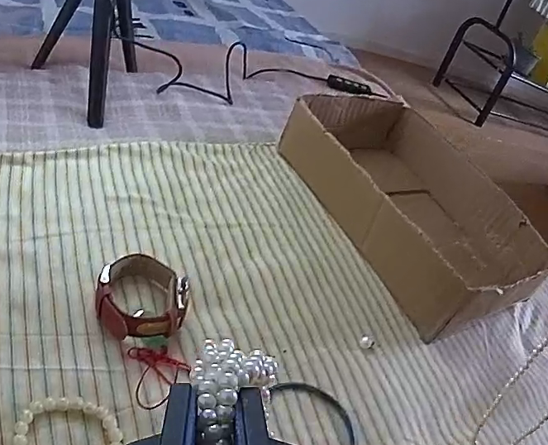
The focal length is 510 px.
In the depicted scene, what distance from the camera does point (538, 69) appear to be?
205.0cm

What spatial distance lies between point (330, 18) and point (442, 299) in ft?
6.099

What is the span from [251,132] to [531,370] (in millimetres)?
361

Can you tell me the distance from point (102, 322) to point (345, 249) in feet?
0.712

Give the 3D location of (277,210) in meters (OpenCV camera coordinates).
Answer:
(0.003, -0.010, 0.436)

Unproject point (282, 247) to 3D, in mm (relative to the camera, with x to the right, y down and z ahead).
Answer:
(7, 20, 402)

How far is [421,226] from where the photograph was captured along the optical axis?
494mm

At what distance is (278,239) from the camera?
409 millimetres

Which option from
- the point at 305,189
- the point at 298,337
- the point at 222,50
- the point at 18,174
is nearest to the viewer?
the point at 298,337

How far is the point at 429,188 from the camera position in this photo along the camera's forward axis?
551 mm

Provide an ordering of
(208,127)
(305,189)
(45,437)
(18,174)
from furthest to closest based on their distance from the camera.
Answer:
(208,127) > (305,189) > (18,174) > (45,437)

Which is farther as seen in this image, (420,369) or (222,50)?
(222,50)

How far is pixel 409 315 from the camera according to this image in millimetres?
390

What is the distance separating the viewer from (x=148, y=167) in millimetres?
424

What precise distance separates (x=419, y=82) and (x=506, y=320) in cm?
180.6

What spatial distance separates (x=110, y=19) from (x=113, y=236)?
9.04 inches

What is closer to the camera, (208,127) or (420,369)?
(420,369)

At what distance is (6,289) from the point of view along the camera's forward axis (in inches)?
11.21

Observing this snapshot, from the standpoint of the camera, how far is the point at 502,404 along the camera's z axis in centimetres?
35.5

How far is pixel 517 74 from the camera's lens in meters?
1.955

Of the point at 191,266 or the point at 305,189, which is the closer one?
the point at 191,266

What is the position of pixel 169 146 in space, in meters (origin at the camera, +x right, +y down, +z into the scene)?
(-0.092, -0.068, 0.445)

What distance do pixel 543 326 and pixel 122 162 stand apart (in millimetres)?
434
